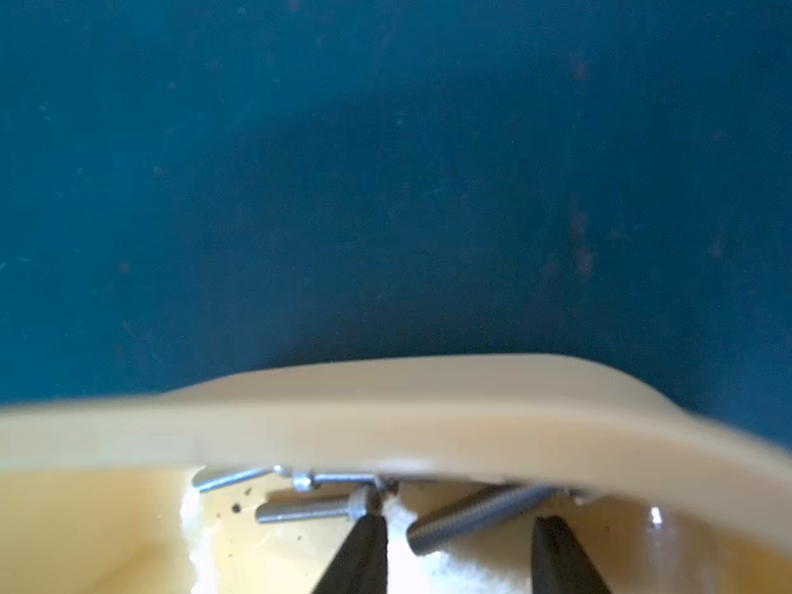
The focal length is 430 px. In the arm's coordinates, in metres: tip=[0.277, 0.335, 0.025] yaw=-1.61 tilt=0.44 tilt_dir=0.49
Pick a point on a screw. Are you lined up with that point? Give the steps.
Screw: pixel (363, 503)
Spot straight below the gripper: (445, 539)
Gap right in the picture ≈ -0.020 m
Gap up in the picture ≈ 0.006 m
Picture right, in the arm's axes = (cos(yaw), sin(yaw)) = (cos(-1.61), sin(-1.61)) = (-0.039, -0.999)
Picture up, in the arm's axes = (-sin(yaw), cos(yaw)) = (0.999, -0.039)
Move = gap right · picture right + gap up · picture up = -0.020 · (-0.039, -0.999) + 0.006 · (0.999, -0.039) = (0.007, 0.020) m
New position = tip + move = (0.277, 0.335) + (0.007, 0.020) = (0.284, 0.355) m
Distance to move = √(0.007² + 0.020²) = 0.021 m
Lined up (within 0.02 m)? 0.021 ≥ 0.02, so no
